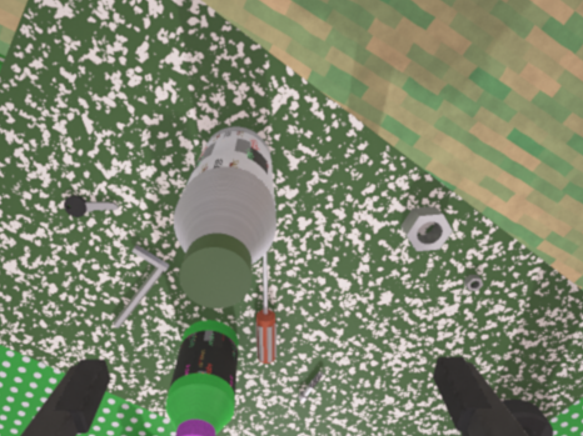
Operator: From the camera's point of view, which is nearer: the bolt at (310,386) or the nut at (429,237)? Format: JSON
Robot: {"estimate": "nut"}
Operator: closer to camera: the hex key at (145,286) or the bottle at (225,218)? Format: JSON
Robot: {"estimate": "bottle"}
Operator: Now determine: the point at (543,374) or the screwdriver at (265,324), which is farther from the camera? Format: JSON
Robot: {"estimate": "point at (543,374)"}
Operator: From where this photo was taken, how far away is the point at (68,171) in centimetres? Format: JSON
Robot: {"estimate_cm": 31.7}
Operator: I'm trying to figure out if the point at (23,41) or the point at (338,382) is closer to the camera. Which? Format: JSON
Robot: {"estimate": "point at (23,41)"}
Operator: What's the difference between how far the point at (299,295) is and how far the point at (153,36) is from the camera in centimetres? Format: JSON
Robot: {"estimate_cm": 9.7}
